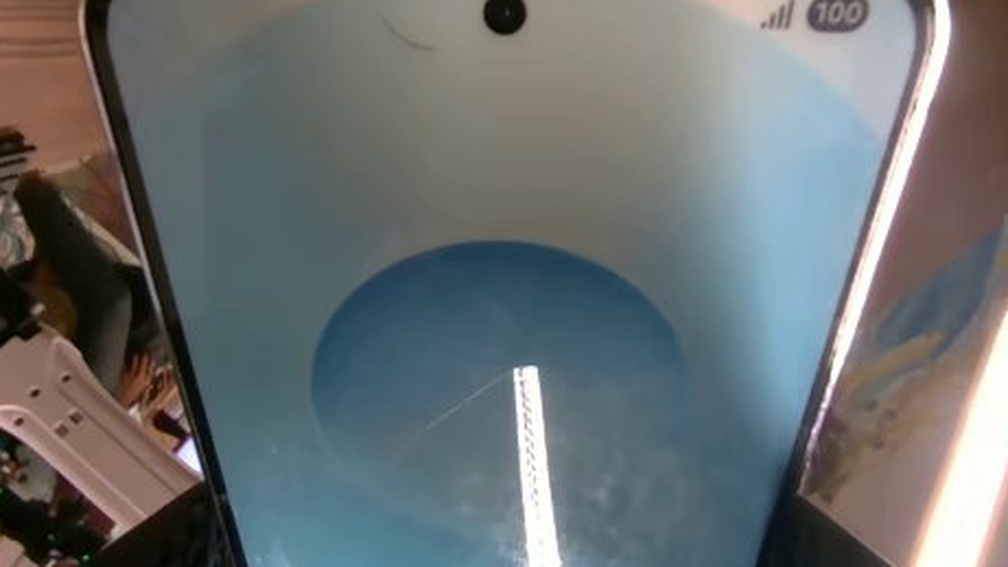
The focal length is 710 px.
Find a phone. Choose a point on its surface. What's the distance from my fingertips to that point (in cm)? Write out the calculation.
Where the fingertips would meet: at (490, 522), depth ≈ 9.5 cm
Phone: at (519, 160), depth ≈ 6.4 cm
Forward = object depth - fingertip depth = 6.4 - 9.5 = -3.1 cm
Right of the fingertips ≈ 0.3 cm
Down from the fingertips ≈ -4.4 cm
Total distance = sqrt(forward^2 + right^2 + down^2) = sqrt((-3.1)^2 + 0.3^2 + (-4.4)^2) = 5.4 cm
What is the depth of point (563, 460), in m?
0.081
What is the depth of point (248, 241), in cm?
6.8
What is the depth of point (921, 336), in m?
2.691
